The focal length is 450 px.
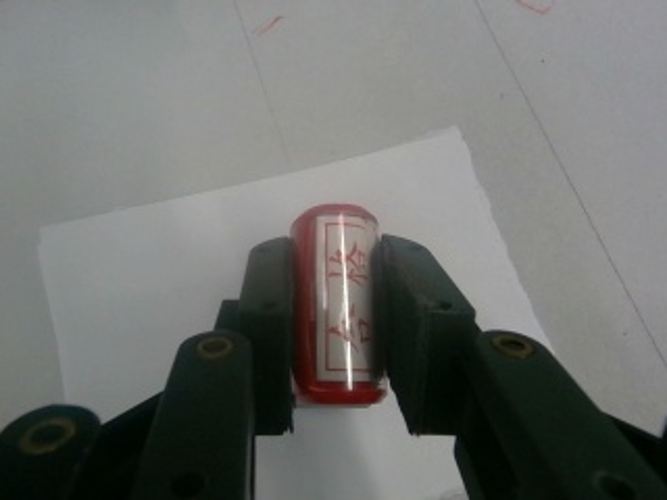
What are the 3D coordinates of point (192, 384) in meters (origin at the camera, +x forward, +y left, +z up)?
(0.061, 0.019, -0.018)

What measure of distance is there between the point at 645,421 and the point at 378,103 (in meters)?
0.131

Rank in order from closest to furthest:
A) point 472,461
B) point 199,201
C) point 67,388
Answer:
point 472,461, point 67,388, point 199,201

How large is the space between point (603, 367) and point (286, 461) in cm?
10.0

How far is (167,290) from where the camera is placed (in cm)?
13.6

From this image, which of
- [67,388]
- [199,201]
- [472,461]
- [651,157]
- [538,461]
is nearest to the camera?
[538,461]

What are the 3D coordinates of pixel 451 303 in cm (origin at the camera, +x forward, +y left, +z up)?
(7.8, -2.0, -0.9)

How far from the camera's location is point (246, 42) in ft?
0.548

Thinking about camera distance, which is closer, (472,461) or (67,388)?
(472,461)

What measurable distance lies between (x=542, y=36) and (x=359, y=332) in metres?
0.154

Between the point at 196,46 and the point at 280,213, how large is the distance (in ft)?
0.242

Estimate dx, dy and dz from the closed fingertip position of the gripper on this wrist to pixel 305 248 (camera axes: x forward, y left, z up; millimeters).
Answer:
(-16, 5, 7)

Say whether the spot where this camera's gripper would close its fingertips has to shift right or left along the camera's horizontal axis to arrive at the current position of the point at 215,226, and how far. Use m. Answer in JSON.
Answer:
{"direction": "left", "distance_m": 0.037}

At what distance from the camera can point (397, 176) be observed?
0.513 ft

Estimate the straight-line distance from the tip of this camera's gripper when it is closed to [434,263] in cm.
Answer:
2.9

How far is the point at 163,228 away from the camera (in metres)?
0.142

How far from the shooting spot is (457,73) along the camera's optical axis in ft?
0.566

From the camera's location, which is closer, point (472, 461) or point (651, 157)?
point (472, 461)

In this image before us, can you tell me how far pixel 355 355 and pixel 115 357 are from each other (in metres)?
0.080

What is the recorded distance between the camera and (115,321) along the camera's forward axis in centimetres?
13.2

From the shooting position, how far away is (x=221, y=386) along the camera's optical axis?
0.061 metres

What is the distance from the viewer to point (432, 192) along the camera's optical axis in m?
0.156

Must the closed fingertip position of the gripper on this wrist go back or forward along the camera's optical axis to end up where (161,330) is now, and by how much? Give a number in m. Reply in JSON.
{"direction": "forward", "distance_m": 0.020}

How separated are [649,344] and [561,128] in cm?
7.8

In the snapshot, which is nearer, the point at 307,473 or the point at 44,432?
the point at 44,432

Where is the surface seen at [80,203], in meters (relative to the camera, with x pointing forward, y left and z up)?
(0.142, 0.083, 0.015)

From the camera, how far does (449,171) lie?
15.9 centimetres
